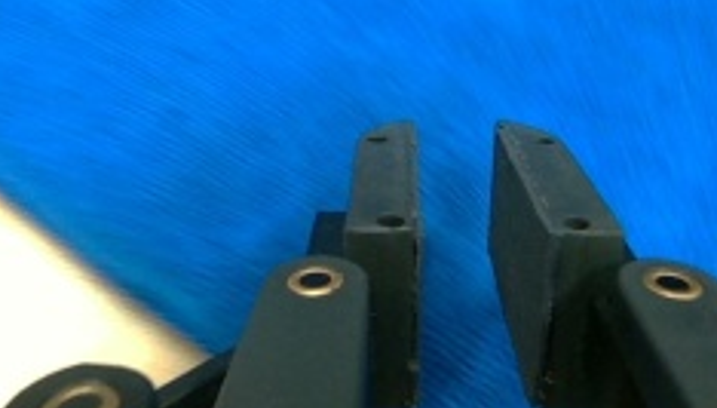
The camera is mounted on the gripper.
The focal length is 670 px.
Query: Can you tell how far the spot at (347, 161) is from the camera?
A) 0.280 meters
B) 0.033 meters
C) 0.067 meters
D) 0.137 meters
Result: D)
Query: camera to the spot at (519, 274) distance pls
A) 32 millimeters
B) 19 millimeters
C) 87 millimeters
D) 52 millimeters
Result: C)
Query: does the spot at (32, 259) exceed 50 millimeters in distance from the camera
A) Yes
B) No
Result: A)
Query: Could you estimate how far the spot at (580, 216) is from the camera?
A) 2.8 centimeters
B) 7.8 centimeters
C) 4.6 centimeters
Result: B)
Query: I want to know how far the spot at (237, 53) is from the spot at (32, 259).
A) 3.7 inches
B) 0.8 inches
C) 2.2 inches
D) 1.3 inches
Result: C)
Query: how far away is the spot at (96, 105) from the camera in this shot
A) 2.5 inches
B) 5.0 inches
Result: B)
